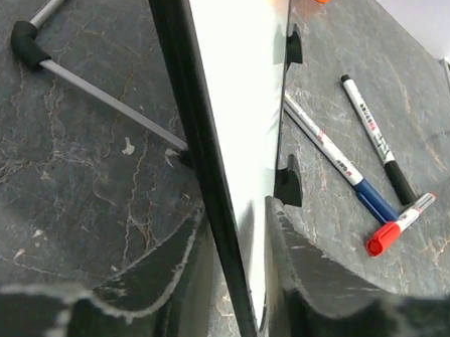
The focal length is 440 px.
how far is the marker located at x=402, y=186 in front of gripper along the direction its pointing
13.6 cm more.
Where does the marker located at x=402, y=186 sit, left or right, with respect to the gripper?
Right for the marker located at x=402, y=186.
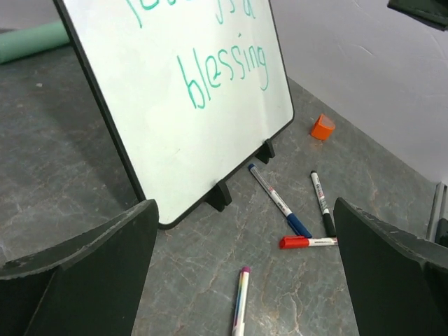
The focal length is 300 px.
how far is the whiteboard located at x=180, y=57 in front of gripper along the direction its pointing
22.4 cm more.
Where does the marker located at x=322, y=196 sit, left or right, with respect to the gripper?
Right for the marker located at x=322, y=196.
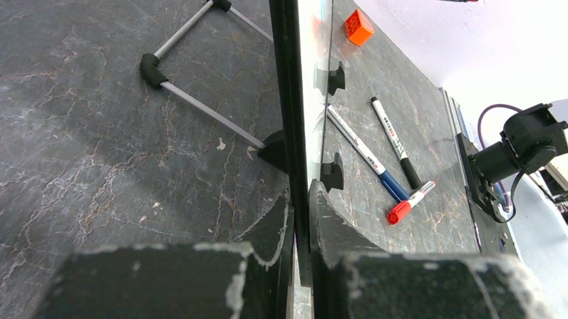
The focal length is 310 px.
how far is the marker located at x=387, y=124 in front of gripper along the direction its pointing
20.6 cm more.
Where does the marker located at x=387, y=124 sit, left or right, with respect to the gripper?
Right for the marker located at x=387, y=124.
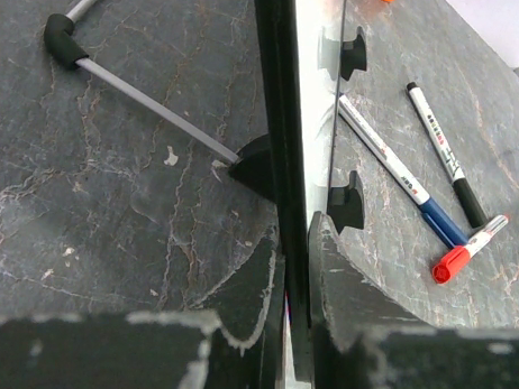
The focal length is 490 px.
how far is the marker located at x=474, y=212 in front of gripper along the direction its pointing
13.2 cm more.
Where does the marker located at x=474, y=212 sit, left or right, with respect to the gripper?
Right for the marker located at x=474, y=212.
